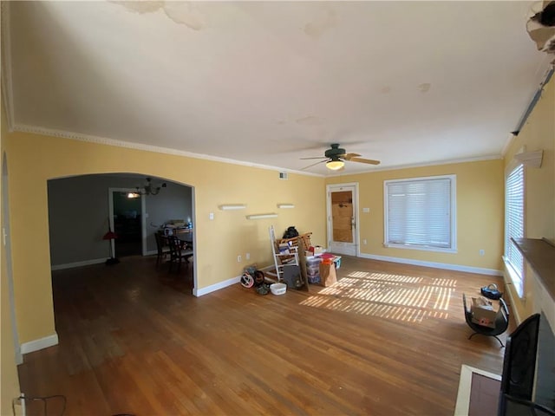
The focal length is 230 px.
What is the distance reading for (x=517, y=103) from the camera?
2146 mm

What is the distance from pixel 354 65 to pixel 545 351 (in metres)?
2.11

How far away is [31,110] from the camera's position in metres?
2.13

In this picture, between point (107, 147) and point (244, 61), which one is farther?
point (107, 147)

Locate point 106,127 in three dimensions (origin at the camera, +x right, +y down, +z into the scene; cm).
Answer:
(-192, -90, 262)

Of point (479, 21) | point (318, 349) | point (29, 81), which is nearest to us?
point (479, 21)

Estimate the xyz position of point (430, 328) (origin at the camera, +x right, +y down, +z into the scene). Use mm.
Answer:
(1868, 1466, 2859)

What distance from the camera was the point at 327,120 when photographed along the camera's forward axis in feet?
8.32

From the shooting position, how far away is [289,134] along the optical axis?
301 cm

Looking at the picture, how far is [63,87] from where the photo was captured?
1.75 m

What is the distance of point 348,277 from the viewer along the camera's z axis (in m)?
4.86

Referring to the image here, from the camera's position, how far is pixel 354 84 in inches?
70.1

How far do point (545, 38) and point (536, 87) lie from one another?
1407mm

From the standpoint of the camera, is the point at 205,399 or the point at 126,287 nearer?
the point at 205,399

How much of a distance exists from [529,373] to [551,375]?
0.29 meters

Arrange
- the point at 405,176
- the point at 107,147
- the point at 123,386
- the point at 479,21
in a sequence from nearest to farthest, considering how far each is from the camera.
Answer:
the point at 479,21 → the point at 123,386 → the point at 107,147 → the point at 405,176

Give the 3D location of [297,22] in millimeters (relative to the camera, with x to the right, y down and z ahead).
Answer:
(101, -922, 1162)

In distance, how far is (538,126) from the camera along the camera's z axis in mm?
1976

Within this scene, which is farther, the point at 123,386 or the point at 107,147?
the point at 107,147

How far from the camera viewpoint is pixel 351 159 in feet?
11.8

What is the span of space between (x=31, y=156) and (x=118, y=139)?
0.86 metres

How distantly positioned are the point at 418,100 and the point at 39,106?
333 centimetres

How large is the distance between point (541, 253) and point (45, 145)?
14.6ft
